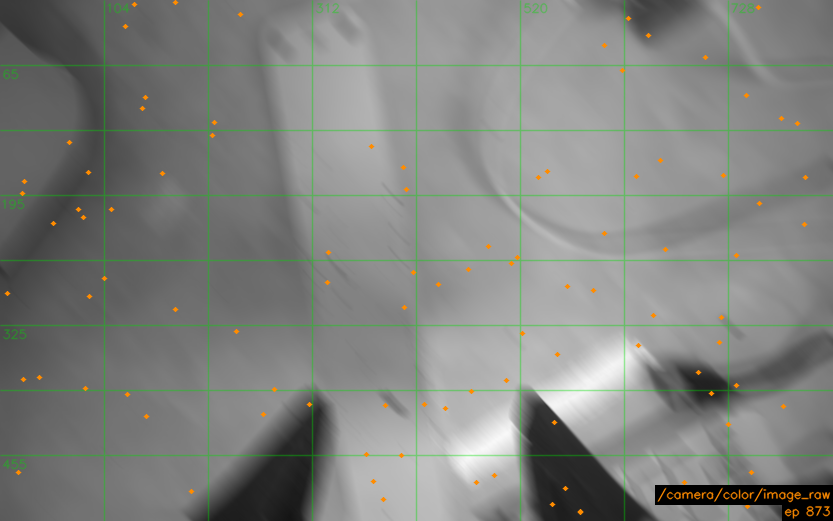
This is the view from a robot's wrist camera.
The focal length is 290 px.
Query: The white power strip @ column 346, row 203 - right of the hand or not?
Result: No
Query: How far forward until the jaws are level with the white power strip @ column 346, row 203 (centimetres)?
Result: 5.4 cm
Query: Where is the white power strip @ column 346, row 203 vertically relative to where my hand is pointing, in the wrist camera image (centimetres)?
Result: Up by 5.0 cm
